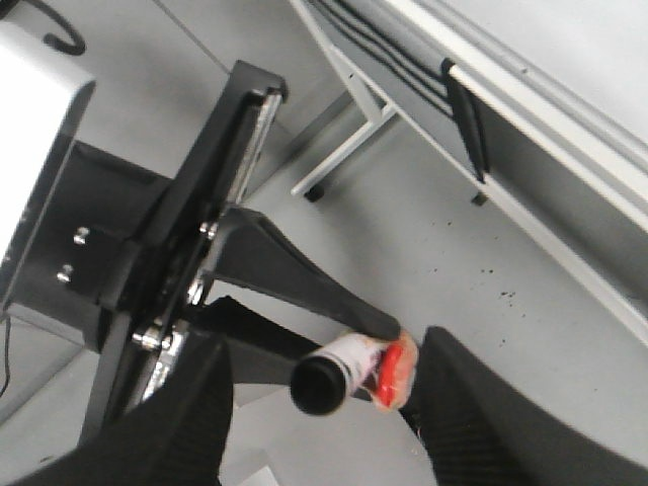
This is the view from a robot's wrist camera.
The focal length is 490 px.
The camera is separated from the surface at (x=448, y=234) by 116.6 centimeters.
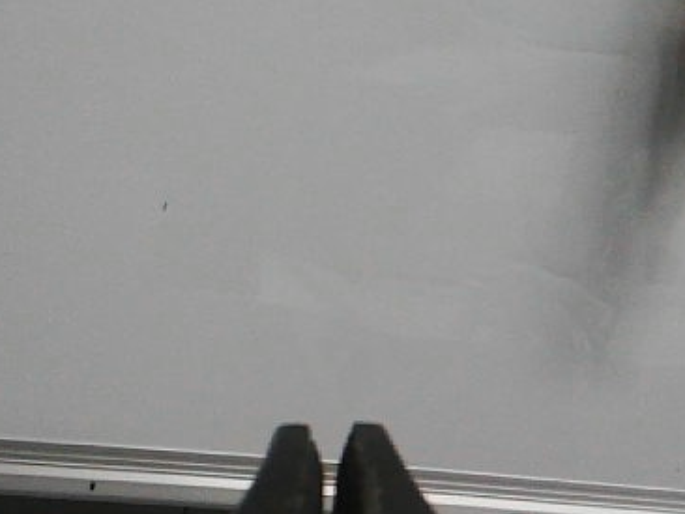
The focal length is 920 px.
The camera is separated from the surface at (x=496, y=273) by 29.2 centimeters.
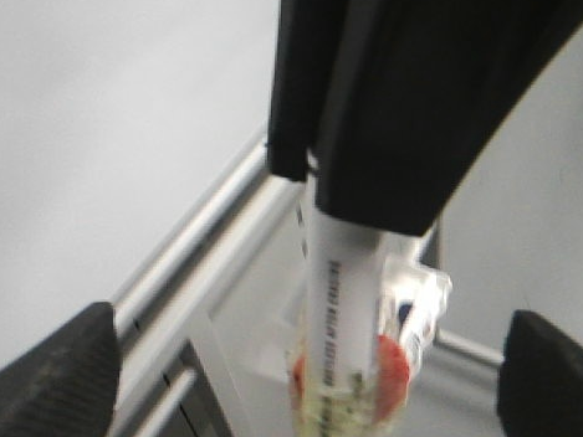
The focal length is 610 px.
The camera is separated from the surface at (x=96, y=139) by 27.9 centimeters.
